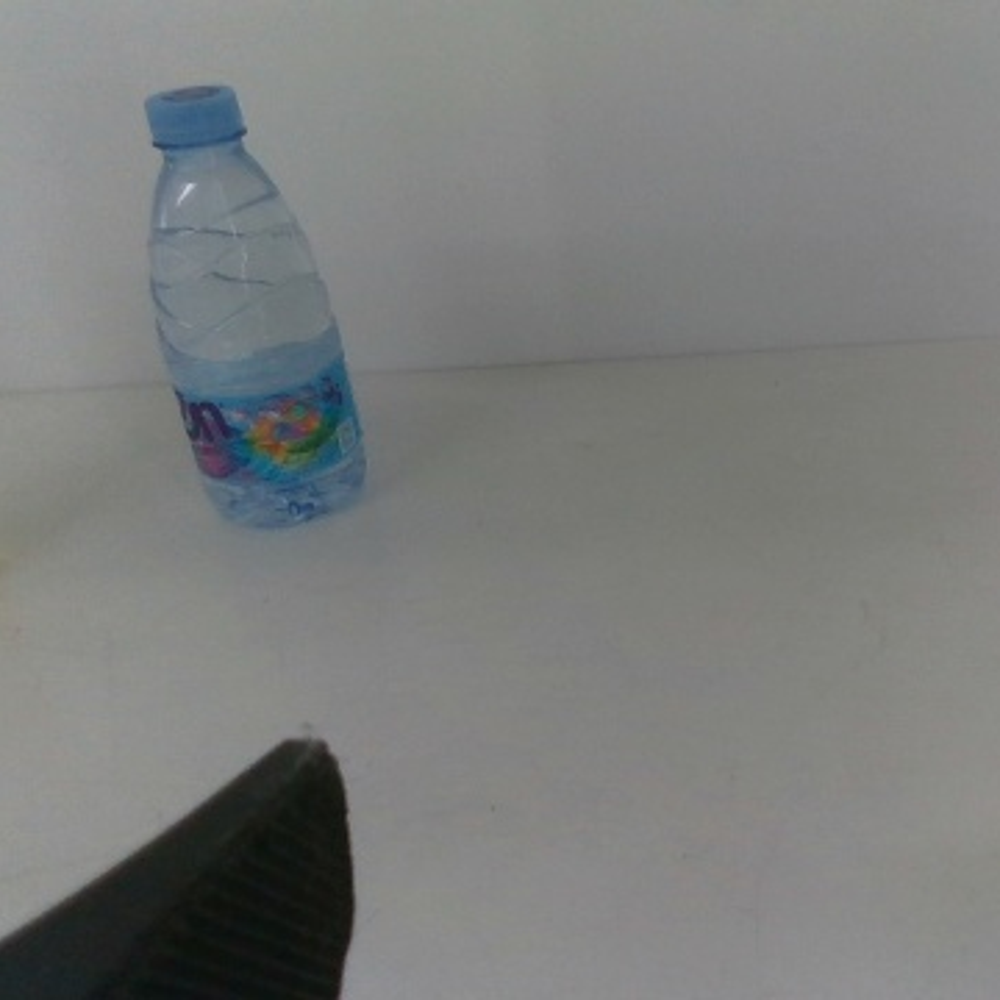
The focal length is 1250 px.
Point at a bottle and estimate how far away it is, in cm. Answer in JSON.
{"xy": [248, 323], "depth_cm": 47.6}
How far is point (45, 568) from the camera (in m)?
0.501
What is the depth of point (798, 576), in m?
0.463
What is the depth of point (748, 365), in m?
0.632
